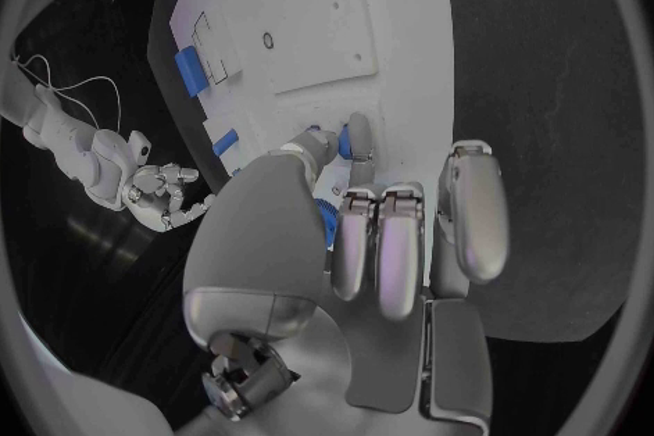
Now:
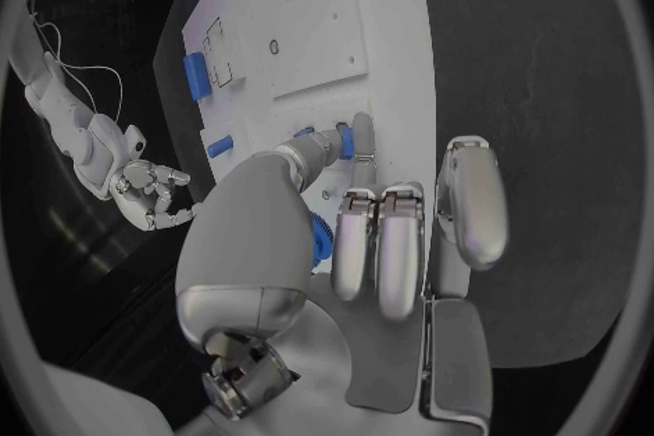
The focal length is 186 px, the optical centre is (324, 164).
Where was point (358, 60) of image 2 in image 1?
[366, 58]
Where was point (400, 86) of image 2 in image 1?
[414, 86]
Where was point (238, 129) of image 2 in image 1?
[241, 123]
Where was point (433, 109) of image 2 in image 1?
[451, 112]
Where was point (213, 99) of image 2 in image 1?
[211, 91]
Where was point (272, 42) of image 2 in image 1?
[266, 35]
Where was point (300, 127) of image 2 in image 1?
[305, 124]
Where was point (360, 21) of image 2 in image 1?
[366, 10]
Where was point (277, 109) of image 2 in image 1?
[279, 103]
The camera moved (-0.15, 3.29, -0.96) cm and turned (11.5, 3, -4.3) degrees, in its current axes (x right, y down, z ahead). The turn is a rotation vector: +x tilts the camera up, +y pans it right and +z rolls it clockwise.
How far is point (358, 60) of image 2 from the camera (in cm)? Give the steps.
Match in image 1: (366, 58)
Lens distortion: too large to triangulate
Depth: about 12.9 cm
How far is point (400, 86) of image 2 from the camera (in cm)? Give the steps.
Match in image 1: (414, 86)
Lens distortion: too large to triangulate
Depth: about 12.7 cm
